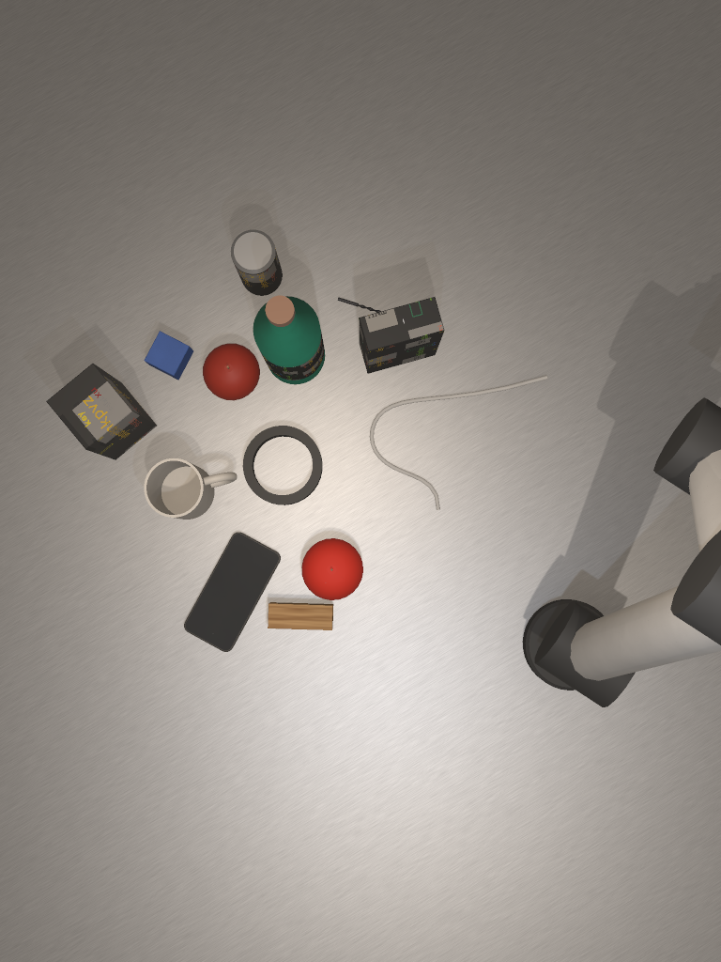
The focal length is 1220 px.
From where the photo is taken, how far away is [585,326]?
1.572m

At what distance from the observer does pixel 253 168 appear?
1583 millimetres

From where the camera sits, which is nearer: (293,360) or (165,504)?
(293,360)

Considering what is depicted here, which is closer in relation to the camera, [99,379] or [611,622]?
[611,622]

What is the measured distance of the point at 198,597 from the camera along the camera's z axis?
154.7 centimetres

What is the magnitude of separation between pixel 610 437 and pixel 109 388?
0.631 metres

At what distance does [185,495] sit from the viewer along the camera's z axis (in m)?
1.557

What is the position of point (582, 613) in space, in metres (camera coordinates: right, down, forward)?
(0.249, 0.149, 1.373)

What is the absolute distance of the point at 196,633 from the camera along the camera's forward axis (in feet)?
5.064

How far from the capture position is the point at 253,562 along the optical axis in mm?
1548

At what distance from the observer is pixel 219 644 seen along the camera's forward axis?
5.061 feet

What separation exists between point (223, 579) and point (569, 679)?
0.453 m

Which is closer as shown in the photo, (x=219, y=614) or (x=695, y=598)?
(x=695, y=598)

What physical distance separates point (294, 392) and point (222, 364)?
0.109m

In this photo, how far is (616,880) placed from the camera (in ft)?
5.034

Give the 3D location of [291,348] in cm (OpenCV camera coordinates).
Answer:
(-7.6, -14.7, 135.7)

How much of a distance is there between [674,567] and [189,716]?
0.643 meters
